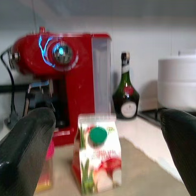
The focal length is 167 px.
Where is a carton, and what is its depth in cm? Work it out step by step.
Pixel: (98, 157)
Opposite edges: (73, 154), (121, 153)
Span in pixels = √((121 − 73)² + (154 − 153)²) = 48 px
Real span ≈ 7.8 cm
Depth = focal length × real span / span in pixels = 167 × 7.8 / 48 = 27.1 cm
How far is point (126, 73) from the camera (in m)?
0.607
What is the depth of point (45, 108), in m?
0.091
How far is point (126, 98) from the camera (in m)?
0.592
